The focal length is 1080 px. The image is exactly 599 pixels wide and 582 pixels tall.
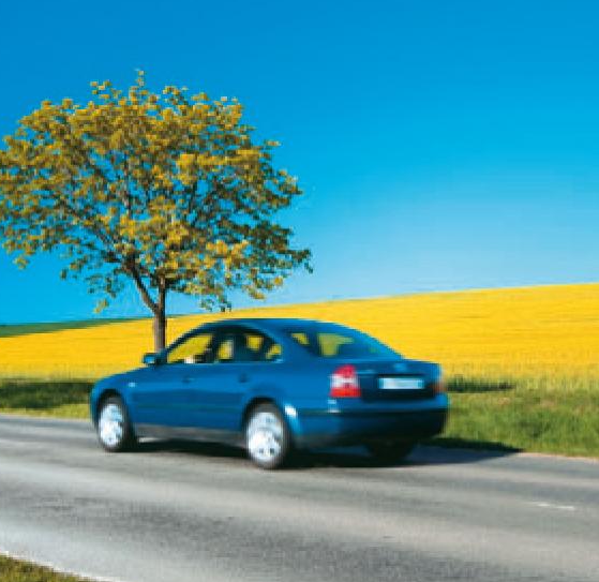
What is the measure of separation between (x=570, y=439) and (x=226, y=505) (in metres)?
7.02

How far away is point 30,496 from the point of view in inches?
400

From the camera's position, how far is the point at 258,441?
1214 cm

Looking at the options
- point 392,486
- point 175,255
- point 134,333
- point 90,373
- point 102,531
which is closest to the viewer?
point 102,531

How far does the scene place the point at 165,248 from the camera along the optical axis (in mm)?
28684

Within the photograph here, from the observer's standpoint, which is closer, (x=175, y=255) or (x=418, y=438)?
(x=418, y=438)

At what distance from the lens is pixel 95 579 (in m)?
6.45

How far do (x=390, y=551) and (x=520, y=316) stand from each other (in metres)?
49.1

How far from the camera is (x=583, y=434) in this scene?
49.6ft

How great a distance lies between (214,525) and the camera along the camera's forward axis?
8.45 m

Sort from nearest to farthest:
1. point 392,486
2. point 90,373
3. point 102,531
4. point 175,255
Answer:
point 102,531 < point 392,486 < point 175,255 < point 90,373

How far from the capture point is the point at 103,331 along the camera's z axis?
2790 inches

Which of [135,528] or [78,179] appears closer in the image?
[135,528]

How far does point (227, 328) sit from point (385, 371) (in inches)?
87.6

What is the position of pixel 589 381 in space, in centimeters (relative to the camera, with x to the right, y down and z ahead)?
(625, 194, 2326)

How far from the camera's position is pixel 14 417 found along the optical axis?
74.7 ft

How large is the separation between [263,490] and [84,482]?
197 centimetres

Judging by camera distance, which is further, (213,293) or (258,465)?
(213,293)

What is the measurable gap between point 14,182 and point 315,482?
22.0 meters

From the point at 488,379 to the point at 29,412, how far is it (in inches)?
424

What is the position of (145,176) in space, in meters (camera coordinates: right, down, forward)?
(-4.23, -3.14, 29.65)

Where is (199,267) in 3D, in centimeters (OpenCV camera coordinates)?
(-264, -63, 2868)

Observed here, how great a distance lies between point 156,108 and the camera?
30.8m
